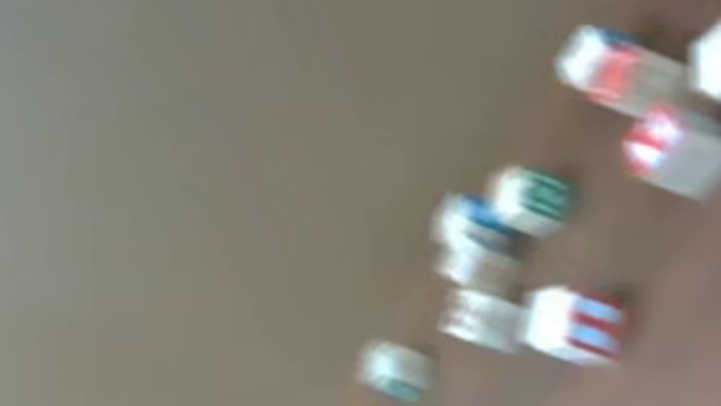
Is the gap between the camera and the surface at (131, 309) smaller than 10 in? Yes or no?
no
In terms of distance to the camera, which is greater: the surface at (424, 239) or the surface at (609, 1)?
the surface at (424, 239)
i need the depth for the surface at (684, 88)
Measure in inches.
18.4 in
Straight-line distance, the surface at (424, 266) to the surface at (684, 88)? Measure in inches.
11.8 in
